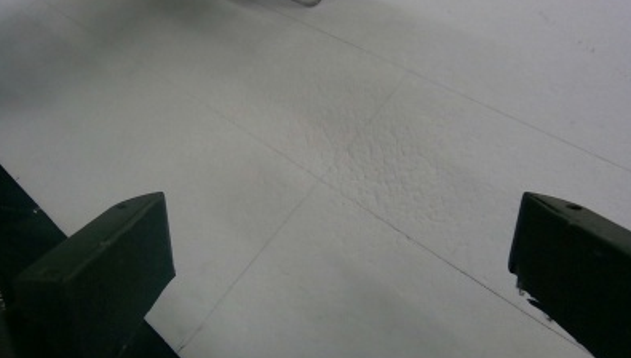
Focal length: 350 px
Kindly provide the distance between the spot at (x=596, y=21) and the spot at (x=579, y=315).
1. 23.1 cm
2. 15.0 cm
1. 23.1 cm
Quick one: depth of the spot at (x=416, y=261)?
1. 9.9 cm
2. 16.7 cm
2. 16.7 cm
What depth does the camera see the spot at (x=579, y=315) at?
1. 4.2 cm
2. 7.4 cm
2. 7.4 cm
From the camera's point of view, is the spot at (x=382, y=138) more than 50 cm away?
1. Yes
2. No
2. No
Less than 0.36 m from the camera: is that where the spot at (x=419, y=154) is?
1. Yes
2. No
1. Yes
